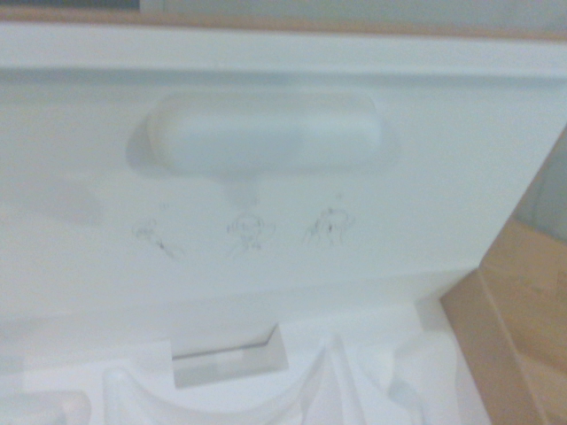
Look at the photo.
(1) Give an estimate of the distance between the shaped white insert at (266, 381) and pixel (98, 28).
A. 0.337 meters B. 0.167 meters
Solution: A.
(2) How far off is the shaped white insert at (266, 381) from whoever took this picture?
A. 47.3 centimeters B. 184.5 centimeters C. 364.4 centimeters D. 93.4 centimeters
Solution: A.
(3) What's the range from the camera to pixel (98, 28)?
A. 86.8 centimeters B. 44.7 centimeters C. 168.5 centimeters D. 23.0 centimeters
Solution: D.
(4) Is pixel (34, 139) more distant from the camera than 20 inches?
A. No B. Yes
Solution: A.
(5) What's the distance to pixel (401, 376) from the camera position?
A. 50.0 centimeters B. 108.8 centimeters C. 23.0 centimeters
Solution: A.
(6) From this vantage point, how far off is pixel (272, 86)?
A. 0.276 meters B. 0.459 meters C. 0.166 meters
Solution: A.
